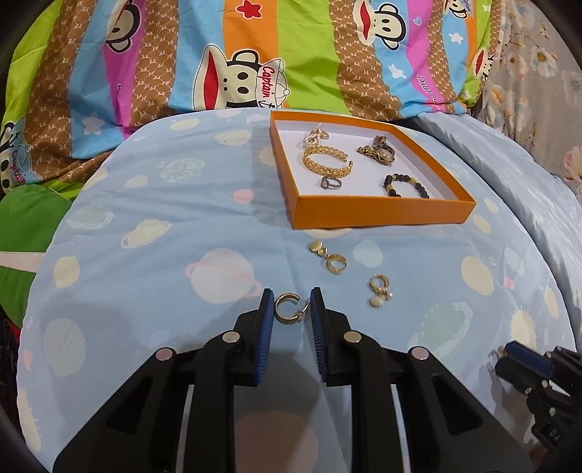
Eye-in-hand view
For the spot at pixel (421, 310) and the spot at pixel (176, 218), which is farther from the camera? Tell me briefly.
The spot at pixel (176, 218) is deeper.
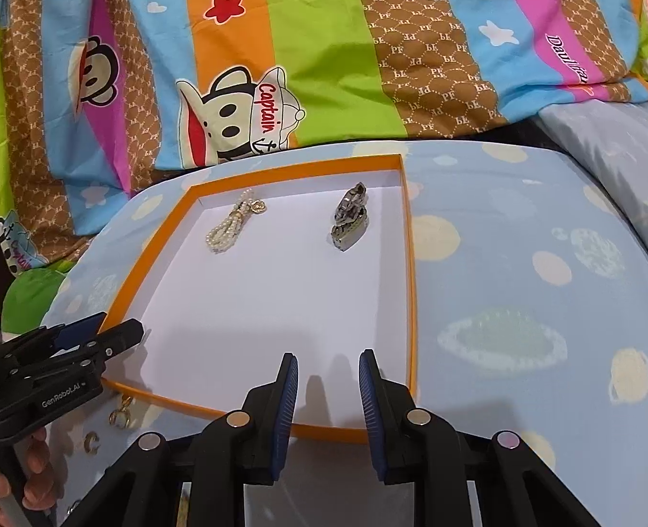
For the spot at pixel (164, 410) and the spot at pixel (232, 115), which is farther from the camera? Tell me briefly.
The spot at pixel (232, 115) is deeper.
